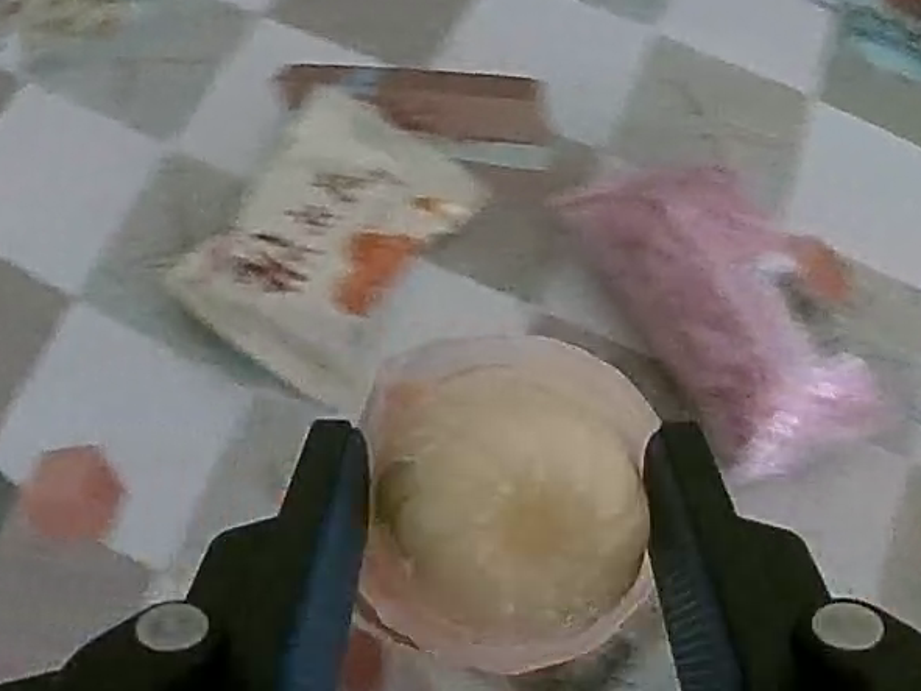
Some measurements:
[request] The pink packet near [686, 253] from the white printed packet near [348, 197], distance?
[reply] Around 4.0 in.
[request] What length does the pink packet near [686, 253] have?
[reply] About 3.9 in.
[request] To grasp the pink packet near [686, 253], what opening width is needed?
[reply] Probably around 2.0 in.
